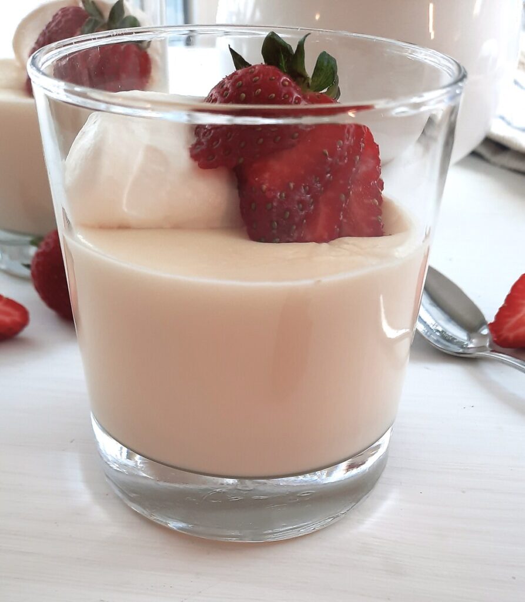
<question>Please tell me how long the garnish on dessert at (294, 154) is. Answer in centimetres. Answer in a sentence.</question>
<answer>The maximum extent of the garnish on dessert at (294, 154) is roughly 4.3 centimetres.</answer>
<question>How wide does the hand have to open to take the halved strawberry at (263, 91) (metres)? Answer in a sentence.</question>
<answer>The estimated width of the halved strawberry at (263, 91) is 0.023 metres.</answer>
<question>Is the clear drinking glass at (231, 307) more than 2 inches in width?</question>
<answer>yes</answer>
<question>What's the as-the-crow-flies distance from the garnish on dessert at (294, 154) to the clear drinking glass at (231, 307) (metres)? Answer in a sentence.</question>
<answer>distance from the garnish on dessert at (294, 154) to the clear drinking glass at (231, 307) is roughly 0.031 metres</answer>
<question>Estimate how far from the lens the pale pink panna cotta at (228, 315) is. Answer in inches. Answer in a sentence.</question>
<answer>The pale pink panna cotta at (228, 315) is at a depth of 8.3 inches.</answer>
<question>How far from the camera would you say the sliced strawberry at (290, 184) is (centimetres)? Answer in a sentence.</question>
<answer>Measured from the camera, the sliced strawberry at (290, 184) is 22.0 centimetres away.</answer>
